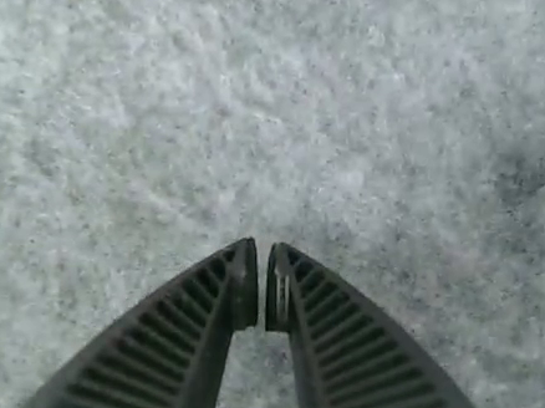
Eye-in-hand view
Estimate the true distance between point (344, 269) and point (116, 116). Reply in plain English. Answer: Just about 0.068m.
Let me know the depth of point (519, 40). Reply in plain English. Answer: About 0.151m.
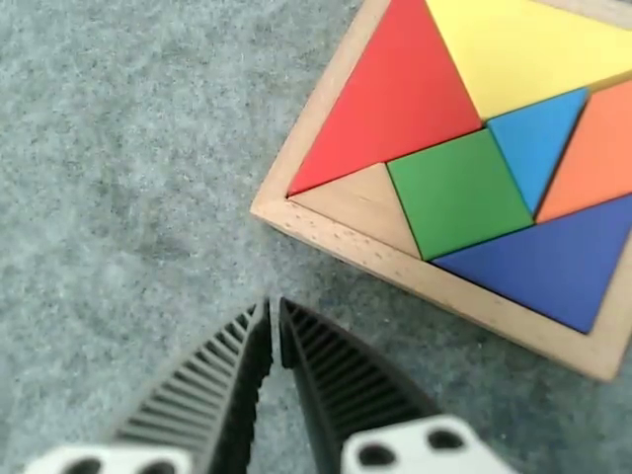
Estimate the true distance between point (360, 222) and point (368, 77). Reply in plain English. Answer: Just about 0.053m.
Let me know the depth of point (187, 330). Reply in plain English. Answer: About 0.157m.
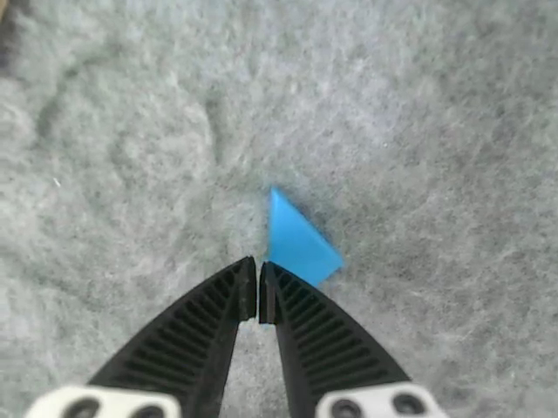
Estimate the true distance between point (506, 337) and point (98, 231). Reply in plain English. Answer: Just about 0.154m.
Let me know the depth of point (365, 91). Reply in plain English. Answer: About 0.123m.
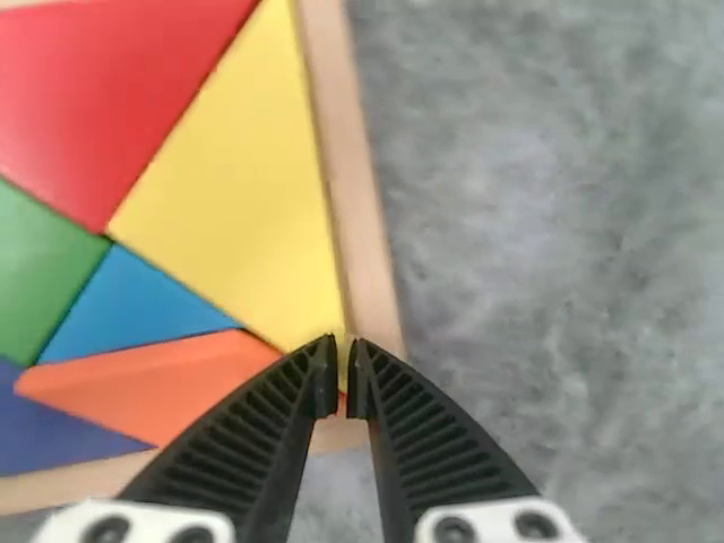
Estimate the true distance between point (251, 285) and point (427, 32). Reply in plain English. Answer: Just about 0.073m.
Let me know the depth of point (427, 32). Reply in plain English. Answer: About 0.123m.
